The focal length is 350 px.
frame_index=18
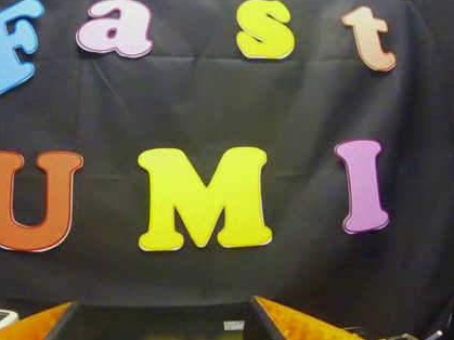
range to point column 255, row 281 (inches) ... 33.5
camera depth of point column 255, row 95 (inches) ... 36.9
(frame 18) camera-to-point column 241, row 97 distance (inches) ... 36.5
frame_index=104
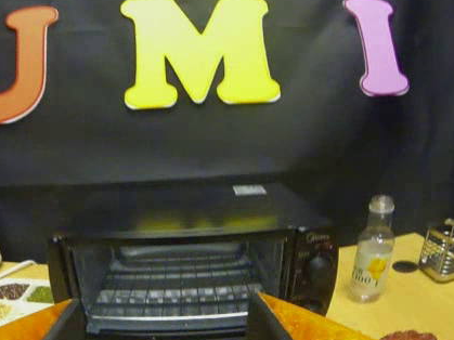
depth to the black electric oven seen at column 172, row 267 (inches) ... 21.4
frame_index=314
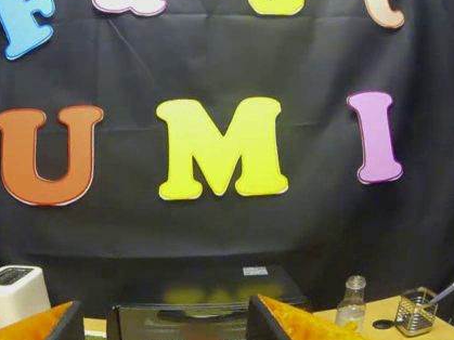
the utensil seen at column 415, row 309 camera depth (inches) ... 23.4
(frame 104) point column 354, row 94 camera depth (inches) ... 30.3
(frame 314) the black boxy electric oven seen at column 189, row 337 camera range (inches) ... 20.8
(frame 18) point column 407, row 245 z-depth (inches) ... 37.3
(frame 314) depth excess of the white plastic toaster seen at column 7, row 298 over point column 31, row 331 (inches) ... 17.4
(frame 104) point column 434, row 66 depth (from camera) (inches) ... 31.9
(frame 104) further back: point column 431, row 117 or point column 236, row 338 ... point column 431, row 117
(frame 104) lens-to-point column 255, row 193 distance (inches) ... 20.4
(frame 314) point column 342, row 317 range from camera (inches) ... 23.4
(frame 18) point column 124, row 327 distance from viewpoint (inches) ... 23.7
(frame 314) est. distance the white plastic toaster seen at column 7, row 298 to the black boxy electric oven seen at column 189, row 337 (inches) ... 14.6
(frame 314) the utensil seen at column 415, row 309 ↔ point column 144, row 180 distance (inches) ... 29.2
